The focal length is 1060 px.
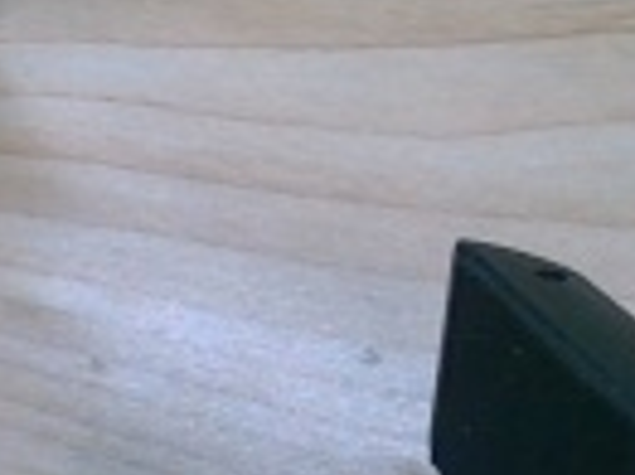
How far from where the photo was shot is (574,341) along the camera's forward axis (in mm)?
83

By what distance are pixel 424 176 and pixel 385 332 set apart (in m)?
0.024

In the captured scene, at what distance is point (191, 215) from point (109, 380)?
0.085ft

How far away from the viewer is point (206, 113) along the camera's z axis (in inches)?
5.89

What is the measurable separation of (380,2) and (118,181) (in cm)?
4.8

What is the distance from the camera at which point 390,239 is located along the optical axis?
138 millimetres

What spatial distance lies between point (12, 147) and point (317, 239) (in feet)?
0.150

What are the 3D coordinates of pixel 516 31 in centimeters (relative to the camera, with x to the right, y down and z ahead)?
(2.7, -2.9, 15.7)

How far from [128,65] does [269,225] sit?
0.036m

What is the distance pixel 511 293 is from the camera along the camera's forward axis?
0.299ft

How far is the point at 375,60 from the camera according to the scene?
0.507 feet

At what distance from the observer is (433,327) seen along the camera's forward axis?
0.131 m

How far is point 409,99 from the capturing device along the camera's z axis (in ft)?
0.495

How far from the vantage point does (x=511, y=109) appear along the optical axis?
0.150m

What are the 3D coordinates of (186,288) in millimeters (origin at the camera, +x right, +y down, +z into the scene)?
(-17, 7, 134)

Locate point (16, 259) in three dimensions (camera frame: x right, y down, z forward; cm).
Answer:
(-4.0, 0.3, 13.6)

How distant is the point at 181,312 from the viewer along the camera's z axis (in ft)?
0.433
